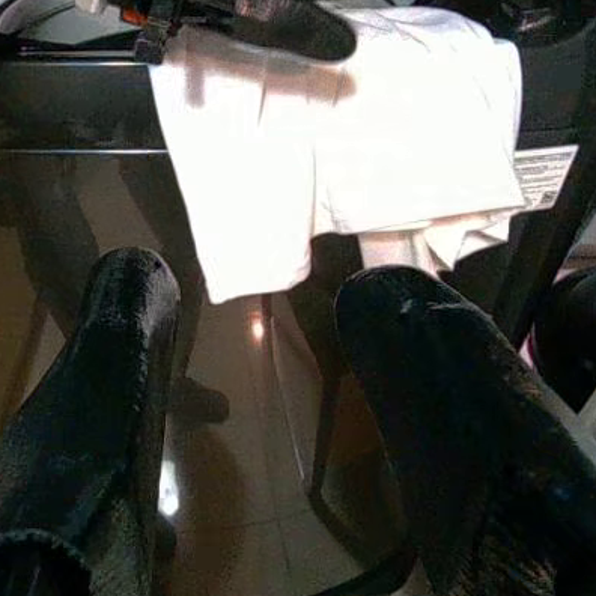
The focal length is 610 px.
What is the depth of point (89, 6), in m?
0.245
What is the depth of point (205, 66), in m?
0.306
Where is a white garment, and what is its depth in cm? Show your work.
Pixel: (386, 145)
Opposite edges: (175, 169), (518, 119)
Size in pixels = sqrt((518 - 175)^2 + (169 - 119)^2) = 347 px
Real size: about 18.1 cm
Depth = focal length * real size / size in pixels = 610 * 18.1 / 347 = 31.8 cm
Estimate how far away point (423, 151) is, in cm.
30.1
